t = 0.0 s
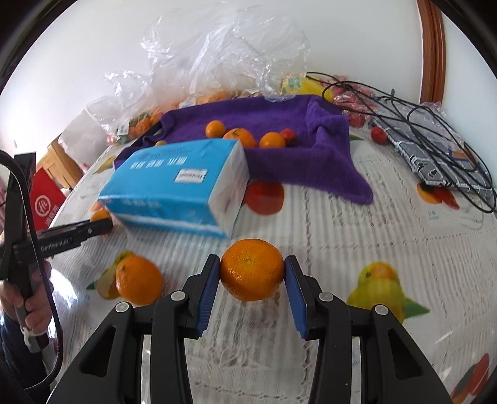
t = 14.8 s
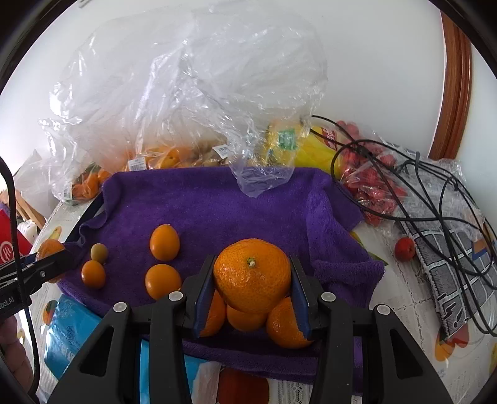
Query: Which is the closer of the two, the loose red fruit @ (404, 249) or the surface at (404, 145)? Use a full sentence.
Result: Of the loose red fruit @ (404, 249) and the surface at (404, 145), nearest the camera position is the loose red fruit @ (404, 249).
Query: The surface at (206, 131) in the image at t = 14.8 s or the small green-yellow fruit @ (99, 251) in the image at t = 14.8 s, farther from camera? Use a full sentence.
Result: From the camera's viewpoint, the farther of the surface at (206, 131) in the image at t = 14.8 s and the small green-yellow fruit @ (99, 251) in the image at t = 14.8 s is the surface at (206, 131) in the image at t = 14.8 s.
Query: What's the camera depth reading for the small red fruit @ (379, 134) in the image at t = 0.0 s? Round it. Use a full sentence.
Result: The camera sees the small red fruit @ (379, 134) in the image at t = 0.0 s at a depth of 9 inches.
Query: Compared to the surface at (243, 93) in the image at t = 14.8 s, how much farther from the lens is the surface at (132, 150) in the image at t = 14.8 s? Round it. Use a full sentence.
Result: With the surface at (243, 93) in the image at t = 14.8 s set to zero depth, the surface at (132, 150) in the image at t = 14.8 s sits at 4 inches.
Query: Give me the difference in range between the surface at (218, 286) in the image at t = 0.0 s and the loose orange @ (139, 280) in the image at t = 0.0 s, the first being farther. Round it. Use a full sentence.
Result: From the camera, the surface at (218, 286) in the image at t = 0.0 s is more distant than the loose orange @ (139, 280) in the image at t = 0.0 s by 1 inch.
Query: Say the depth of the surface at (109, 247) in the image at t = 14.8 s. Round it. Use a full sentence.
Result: The image puts the surface at (109, 247) in the image at t = 14.8 s at a depth of 8 inches.
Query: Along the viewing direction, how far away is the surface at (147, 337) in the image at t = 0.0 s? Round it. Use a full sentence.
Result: The distance from the camera to the surface at (147, 337) in the image at t = 0.0 s is 5 inches.
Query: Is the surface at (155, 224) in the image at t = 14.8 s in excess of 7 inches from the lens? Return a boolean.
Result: true
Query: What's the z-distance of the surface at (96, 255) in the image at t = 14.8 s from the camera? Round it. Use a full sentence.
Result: Looking through the camera, the surface at (96, 255) in the image at t = 14.8 s is about 7 inches away.
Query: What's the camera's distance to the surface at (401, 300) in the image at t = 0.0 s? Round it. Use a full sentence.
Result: Seen from the camera, the surface at (401, 300) in the image at t = 0.0 s lies at a depth of 4 inches.
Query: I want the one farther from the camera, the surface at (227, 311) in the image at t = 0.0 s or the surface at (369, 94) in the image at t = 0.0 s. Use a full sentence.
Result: Checking the surface at (227, 311) in the image at t = 0.0 s against the surface at (369, 94) in the image at t = 0.0 s, the farther from the camera turns out to be the surface at (369, 94) in the image at t = 0.0 s.
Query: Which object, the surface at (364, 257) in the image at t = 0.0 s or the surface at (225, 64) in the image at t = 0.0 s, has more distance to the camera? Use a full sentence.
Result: Of the surface at (364, 257) in the image at t = 0.0 s and the surface at (225, 64) in the image at t = 0.0 s, the one with the larger depth is the surface at (225, 64) in the image at t = 0.0 s.
